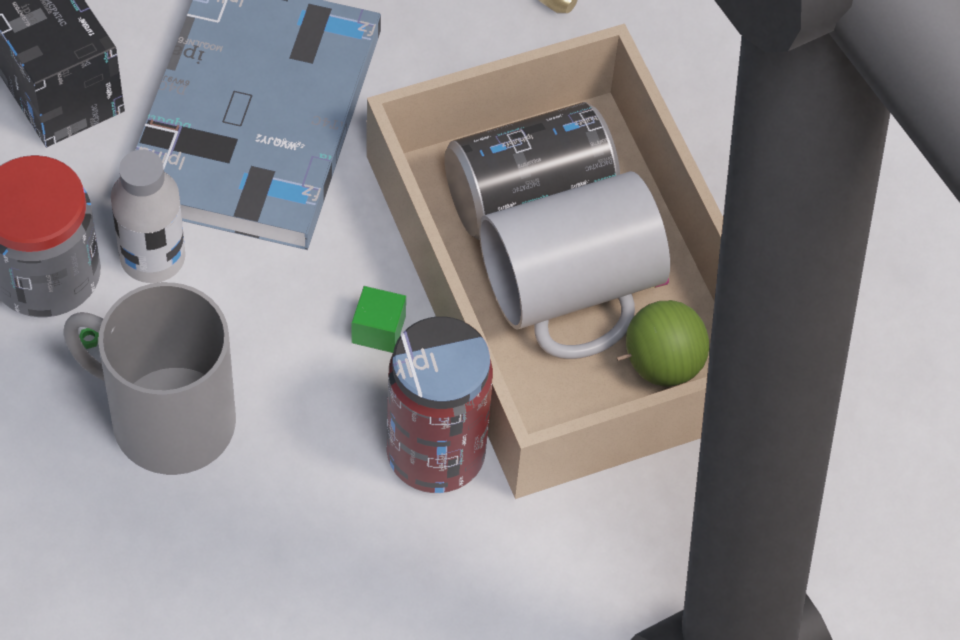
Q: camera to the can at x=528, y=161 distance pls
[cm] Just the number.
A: 182
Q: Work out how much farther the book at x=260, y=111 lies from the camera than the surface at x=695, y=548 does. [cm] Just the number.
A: 42
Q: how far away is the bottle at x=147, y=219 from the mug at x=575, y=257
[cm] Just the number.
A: 30
